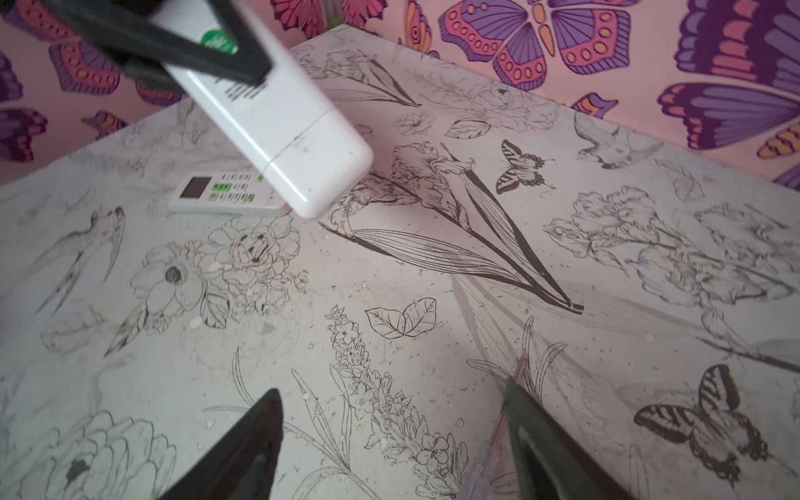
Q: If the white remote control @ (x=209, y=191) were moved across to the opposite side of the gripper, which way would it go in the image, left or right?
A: right
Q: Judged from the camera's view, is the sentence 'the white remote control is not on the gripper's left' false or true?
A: false
